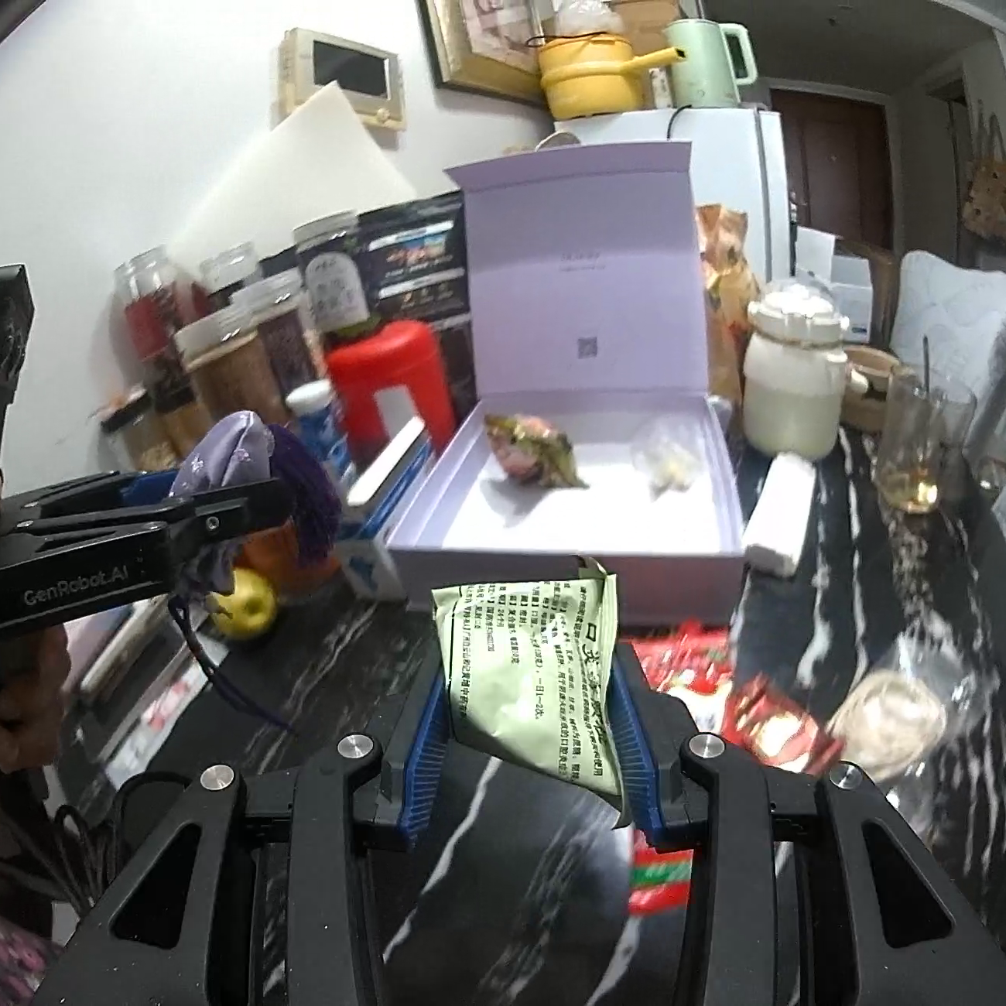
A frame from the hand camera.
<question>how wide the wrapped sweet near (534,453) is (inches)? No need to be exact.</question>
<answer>about 3in</answer>
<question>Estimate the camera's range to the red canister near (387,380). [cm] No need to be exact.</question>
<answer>about 36cm</answer>
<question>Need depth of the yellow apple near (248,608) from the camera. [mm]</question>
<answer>about 301mm</answer>
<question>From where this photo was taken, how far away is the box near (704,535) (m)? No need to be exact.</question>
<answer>about 0.34m</answer>
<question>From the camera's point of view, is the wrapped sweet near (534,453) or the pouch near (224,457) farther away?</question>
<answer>the wrapped sweet</answer>
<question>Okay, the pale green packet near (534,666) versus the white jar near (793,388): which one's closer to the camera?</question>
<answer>the pale green packet</answer>
